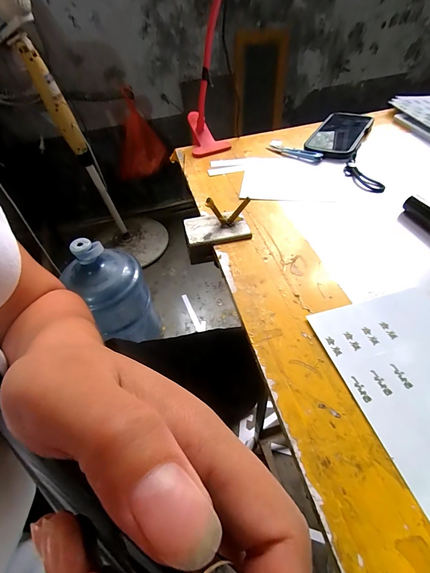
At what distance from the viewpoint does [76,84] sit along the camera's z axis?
44.24 inches

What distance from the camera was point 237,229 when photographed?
37.5 centimetres

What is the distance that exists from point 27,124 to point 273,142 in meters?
1.199

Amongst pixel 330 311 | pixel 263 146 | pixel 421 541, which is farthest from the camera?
pixel 263 146

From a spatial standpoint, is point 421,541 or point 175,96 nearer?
point 421,541

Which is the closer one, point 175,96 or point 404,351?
point 404,351

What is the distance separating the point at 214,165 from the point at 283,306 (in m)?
0.310

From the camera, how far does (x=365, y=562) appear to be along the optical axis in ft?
0.573

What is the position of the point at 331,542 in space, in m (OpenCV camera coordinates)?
(0.073, 0.160, 0.182)

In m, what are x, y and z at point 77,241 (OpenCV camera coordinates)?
(-0.371, -0.121, 0.784)

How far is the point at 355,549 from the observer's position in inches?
7.04

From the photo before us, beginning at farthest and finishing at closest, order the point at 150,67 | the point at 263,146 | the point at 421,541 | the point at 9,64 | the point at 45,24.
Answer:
the point at 150,67
the point at 45,24
the point at 9,64
the point at 263,146
the point at 421,541

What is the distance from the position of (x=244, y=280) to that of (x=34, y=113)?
4.448ft

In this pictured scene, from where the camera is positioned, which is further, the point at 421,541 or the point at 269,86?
the point at 269,86

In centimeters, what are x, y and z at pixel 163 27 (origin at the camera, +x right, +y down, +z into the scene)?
(-19.8, -100.6, 113.3)

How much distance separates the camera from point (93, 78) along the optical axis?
1.138 meters

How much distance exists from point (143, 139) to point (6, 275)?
124.9 centimetres

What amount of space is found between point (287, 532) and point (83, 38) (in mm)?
1510

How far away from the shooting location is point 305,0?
1175 mm

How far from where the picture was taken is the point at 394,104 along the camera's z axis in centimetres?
58.1

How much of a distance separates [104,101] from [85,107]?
0.318ft

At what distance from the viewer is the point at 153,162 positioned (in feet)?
4.434

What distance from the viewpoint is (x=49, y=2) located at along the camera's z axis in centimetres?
100.5
